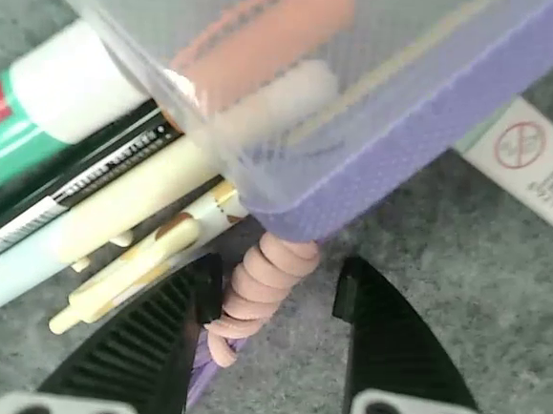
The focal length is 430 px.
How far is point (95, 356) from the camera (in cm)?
8.8
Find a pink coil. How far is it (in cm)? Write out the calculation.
Position in the image: (252, 300)
Edges: (233, 275), (275, 311)
Size in pixels = sqrt((275 - 233)**2 + (311 - 275)**2) = 55 px
Real size ~ 1.5 cm
Distance from the camera = focal length * real size / size in pixels = 430 * 1.5 / 55 = 11.7 cm
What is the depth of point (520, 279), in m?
0.118
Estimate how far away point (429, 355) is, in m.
0.088
